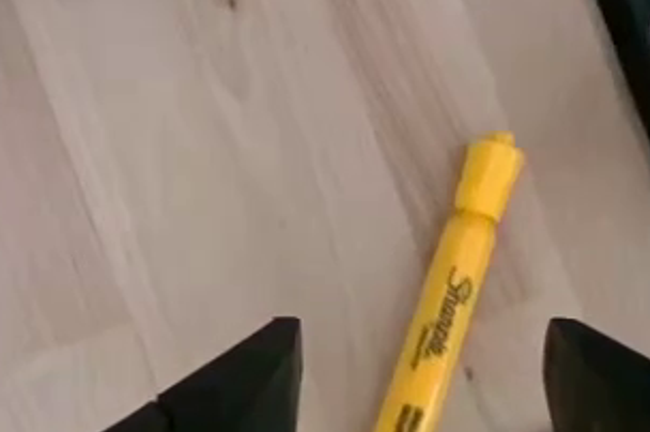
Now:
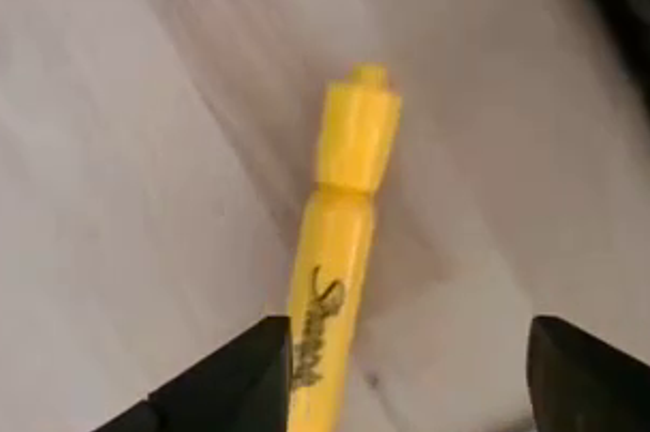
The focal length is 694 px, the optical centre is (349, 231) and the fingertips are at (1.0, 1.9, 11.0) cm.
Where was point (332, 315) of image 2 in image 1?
[460, 303]
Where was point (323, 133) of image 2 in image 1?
[466, 173]
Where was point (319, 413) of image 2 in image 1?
[441, 379]
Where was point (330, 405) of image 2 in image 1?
[449, 374]
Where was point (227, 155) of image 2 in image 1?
[389, 185]
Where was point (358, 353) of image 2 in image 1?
[466, 343]
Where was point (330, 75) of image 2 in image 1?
[472, 137]
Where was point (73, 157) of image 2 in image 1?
[279, 167]
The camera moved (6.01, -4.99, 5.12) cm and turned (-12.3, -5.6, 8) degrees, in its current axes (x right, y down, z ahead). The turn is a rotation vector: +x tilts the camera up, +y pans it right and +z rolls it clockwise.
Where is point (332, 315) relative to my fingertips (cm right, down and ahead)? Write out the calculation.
Same point in image 1: (460, 303)
Lens distortion: small
Corrected for the turn = (460, 303) rotated by (12.3, 5.6, -8) degrees = (530, 132)
Disparity in x = 530 − 332 = 198 px
Pixels from centre = 530 − 349 = 181 px
Depth = (focal length × move right − pixels from centre × move ahead) ÷ disparity = (694 × 6.01 − 181 × 5.12) ÷ 198 = (4170.94 − 926.72) ÷ 198 = 3244.22 ÷ 198 = 16.4 cm
Right of the camera = (x − centre x) × depth ÷ focal length = (332 − 349) × 16.4 ÷ 694 = -0.4 cm
Down from the camera = (y − centre y) × depth ÷ focal length = (315 − 231) × 16.4 ÷ 694 = 2.0 cm
Offset = (right, down, depth) − fingertips = (-0.4, 2.0, 16.4) − (1.0, 1.9, 11.0) = (-1.4, 0.1, 5.4) cm
Would the fingertips close on that exact spot? no
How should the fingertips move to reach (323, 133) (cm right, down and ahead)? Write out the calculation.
Same point in image 1: (466, 173)
Lens distortion: small
Corrected for the turn = (466, 173) rotated by (12.3, 5.6, -8) degrees = (523, -7)
Disparity in x = 523 − 323 = 200 px
Pixels from centre = 523 − 349 = 174 px
Depth = (focal length × move right − pixels from centre × move ahead) ÷ disparity = (694 × 6.01 − 174 × 5.12) ÷ 200 = (4170.94 − 890.88) ÷ 200 = 3280.06 ÷ 200 = 16.4 cm
Right of the camera = (x − centre x) × depth ÷ focal length = (323 − 349) × 16.4 ÷ 694 = -0.6 cm
Down from the camera = (y − centre y) × depth ÷ focal length = (133 − 231) × 16.4 ÷ 694 = -2.3 cm
Offset = (right, down, depth) − fingertips = (-0.6, -2.3, 16.4) − (1.0, 1.9, 11.0) = (-1.6, -4.2, 5.4) cm
Would the fingertips close on that exact spot? no
